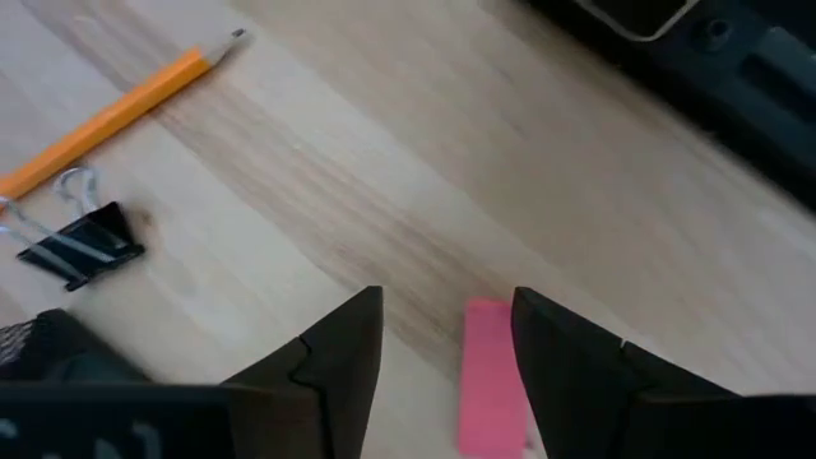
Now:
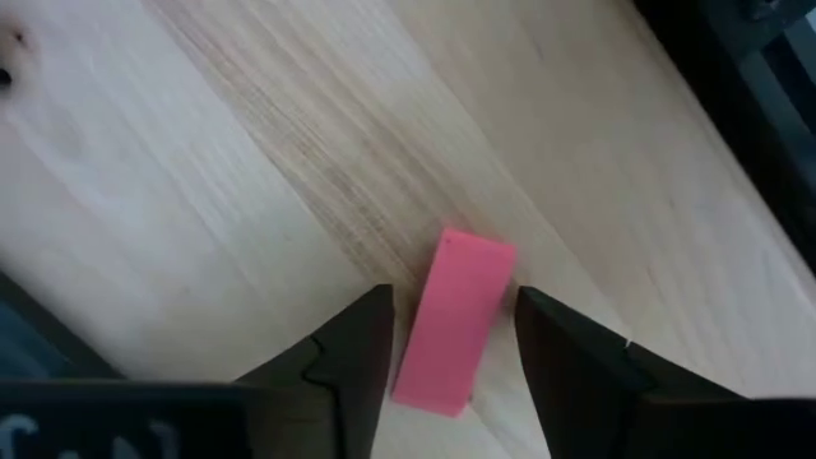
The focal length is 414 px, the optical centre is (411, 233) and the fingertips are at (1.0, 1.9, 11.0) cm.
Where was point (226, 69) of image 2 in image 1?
[276, 205]
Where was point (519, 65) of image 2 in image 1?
[506, 148]
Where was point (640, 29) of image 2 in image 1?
[617, 90]
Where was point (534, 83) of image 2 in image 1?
[523, 159]
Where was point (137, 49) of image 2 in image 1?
[214, 207]
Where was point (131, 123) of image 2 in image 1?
[221, 260]
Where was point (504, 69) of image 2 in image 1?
[493, 155]
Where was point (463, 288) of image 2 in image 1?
[495, 348]
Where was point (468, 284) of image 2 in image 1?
[499, 344]
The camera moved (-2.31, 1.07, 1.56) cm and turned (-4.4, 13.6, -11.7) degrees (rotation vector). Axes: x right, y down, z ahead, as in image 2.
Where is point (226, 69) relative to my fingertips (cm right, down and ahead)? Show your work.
In image 1: (276, 205)
Lens distortion: small
Corrected for the turn = (276, 205) rotated by (4.4, -13.6, 11.7) degrees = (168, 127)
Parallax in x = 168 - 226 = -58 px
Pixels from centre = 168 - 411 = -243 px
Depth = (focal length * move right - pixels from centre * move ahead) / parallax = (414 * (-2.31) - (-243) * 1.56) / (-58) = (-956.34 - (-379.08)) / (-58) = -577.26 / (-58) = 10.0 cm
Right of the camera = (x - centre x) * depth / focal length = (226 - 411) * 10.0 / 414 = -4.5 cm
Down from the camera = (y - centre y) * depth / focal length = (69 - 233) * 10.0 / 414 = -4.0 cm
From the fingertips = (right, down, depth) - fingertips = (-4.5, -4.0, 10.0) - (1.0, 1.9, 11.0) = (-5.5, -5.9, -1.0) cm
If I closed now, would that point be between the fingertips? no
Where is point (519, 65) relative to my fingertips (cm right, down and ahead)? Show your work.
In image 1: (506, 148)
Lens distortion: small
Corrected for the turn = (506, 148) rotated by (4.4, -13.6, 11.7) degrees = (426, 128)
Parallax in x = 426 - 519 = -93 px
Pixels from centre = 426 - 411 = 15 px
Depth = (focal length * move right - pixels from centre * move ahead) / parallax = (414 * (-2.31) - 15 * 1.56) / (-93) = (-956.34 - 23.4) / (-93) = -979.74 / (-93) = 10.5 cm
Right of the camera = (x - centre x) * depth / focal length = (519 - 411) * 10.5 / 414 = 2.7 cm
Down from the camera = (y - centre y) * depth / focal length = (65 - 233) * 10.5 / 414 = -4.3 cm
From the fingertips = (right, down, depth) - fingertips = (2.7, -4.3, 10.5) - (1.0, 1.9, 11.0) = (1.7, -6.2, -0.5) cm
If I closed now, would that point be between the fingertips? no
